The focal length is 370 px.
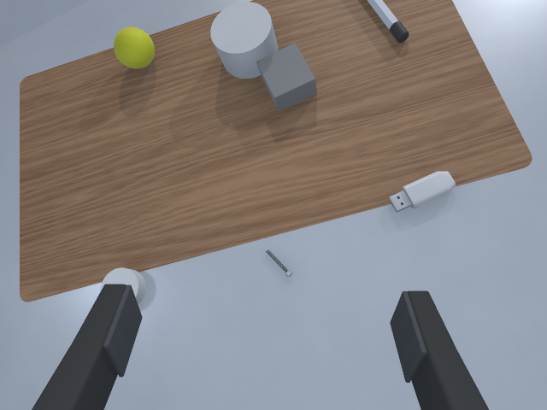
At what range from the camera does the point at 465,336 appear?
0.798ft

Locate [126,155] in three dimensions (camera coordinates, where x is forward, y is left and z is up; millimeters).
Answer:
(332, 132, 45)

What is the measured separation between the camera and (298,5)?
347 millimetres

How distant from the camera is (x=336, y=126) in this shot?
0.304 metres

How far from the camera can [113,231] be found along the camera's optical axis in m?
0.312

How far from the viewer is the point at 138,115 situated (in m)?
0.343

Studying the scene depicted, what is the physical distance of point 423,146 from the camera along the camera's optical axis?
0.286 metres

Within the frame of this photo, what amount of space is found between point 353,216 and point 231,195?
0.325 ft

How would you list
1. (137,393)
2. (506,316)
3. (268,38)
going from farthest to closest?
(268,38), (137,393), (506,316)

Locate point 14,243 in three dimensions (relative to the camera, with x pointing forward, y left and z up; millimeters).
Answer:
(326, 229, -34)

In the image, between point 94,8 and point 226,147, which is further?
point 94,8

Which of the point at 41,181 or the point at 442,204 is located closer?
the point at 442,204

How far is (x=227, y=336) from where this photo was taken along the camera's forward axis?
27.0 centimetres

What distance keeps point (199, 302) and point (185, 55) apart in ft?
0.755

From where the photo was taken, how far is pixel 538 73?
0.287 metres

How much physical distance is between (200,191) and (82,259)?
114 mm

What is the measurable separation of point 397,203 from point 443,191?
0.032m
